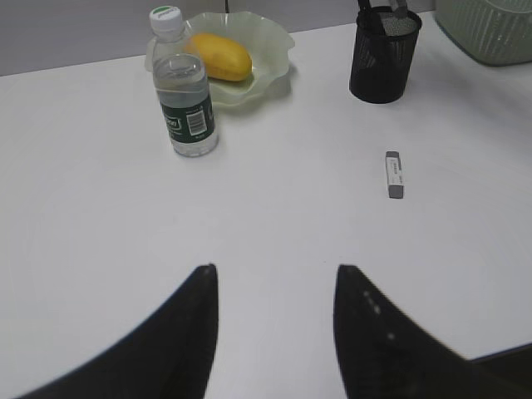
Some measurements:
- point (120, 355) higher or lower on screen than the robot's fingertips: lower
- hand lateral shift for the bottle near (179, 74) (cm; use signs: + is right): -9.3
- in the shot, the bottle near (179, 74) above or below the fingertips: above
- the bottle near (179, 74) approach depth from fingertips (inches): 13.0
